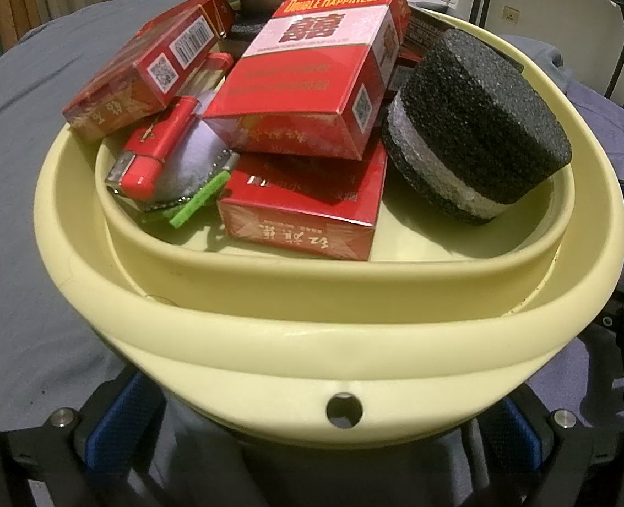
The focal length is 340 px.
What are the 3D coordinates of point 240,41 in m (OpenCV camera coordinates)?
(-0.052, -0.153, 0.204)

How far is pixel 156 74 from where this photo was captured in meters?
0.150

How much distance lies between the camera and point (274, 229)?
0.168m

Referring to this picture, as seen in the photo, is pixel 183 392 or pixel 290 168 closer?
pixel 183 392

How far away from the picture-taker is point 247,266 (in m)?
0.117

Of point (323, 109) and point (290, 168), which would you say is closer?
point (323, 109)

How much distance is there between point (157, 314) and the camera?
3.31 inches

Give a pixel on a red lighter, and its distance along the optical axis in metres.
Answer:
(157, 152), 0.155 metres

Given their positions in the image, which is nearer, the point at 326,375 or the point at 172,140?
the point at 326,375

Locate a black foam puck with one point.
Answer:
[477,146]

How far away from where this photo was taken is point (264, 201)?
161 millimetres

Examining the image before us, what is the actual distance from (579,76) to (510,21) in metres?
0.523

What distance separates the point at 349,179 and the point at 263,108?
53 mm

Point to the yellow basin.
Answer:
(334,328)

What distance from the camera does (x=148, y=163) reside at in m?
0.153

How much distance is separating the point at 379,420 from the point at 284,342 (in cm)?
3.1

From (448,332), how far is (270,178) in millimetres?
120

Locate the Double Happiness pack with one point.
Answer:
(317, 75)

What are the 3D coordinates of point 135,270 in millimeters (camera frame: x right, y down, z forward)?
(-81, 8, 140)

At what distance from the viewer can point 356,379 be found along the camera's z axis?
0.077 meters

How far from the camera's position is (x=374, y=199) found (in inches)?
6.01
